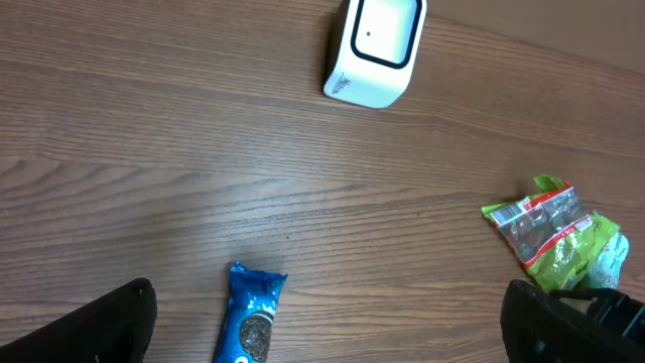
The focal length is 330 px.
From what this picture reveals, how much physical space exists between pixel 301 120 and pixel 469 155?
246 mm

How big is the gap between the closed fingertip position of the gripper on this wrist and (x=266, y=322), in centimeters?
23.7

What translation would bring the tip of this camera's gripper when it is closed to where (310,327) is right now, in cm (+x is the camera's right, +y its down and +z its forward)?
(-1.2, 12.3, 25.8)

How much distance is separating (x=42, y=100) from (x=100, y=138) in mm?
59

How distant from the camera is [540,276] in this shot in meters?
0.450

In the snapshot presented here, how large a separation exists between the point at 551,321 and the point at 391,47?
1.108 feet

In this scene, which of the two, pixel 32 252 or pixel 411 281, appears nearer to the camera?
pixel 32 252

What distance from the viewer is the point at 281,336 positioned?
342mm

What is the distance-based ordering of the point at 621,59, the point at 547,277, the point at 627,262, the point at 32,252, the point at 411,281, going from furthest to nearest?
the point at 621,59 > the point at 627,262 > the point at 547,277 > the point at 411,281 > the point at 32,252

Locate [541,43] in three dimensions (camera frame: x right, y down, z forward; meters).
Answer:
(0.369, -0.234, 0.547)

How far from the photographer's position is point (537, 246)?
0.441 meters

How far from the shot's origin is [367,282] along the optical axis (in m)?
0.382

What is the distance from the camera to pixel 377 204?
1.318 ft

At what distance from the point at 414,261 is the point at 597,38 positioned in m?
0.571

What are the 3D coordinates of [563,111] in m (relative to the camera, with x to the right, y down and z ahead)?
(0.404, -0.119, 0.544)

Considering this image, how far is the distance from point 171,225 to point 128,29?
0.680ft

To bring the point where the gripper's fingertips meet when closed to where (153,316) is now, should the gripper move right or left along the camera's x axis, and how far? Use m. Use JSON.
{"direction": "left", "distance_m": 0.049}

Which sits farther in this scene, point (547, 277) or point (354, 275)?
point (547, 277)

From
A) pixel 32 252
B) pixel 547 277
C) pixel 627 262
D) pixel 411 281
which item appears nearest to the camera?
pixel 32 252

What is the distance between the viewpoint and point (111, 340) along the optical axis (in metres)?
0.077

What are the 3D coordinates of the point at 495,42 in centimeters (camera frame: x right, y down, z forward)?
(27.1, -22.0, 51.2)

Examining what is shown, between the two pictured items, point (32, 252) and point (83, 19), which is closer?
point (32, 252)

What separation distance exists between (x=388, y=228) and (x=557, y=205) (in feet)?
0.746

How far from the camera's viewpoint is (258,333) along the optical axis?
30.0 cm

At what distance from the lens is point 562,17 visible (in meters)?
0.576

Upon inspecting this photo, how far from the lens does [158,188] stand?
32.3cm

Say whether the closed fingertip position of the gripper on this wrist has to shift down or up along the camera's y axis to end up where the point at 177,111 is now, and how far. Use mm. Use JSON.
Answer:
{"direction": "up", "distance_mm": 108}
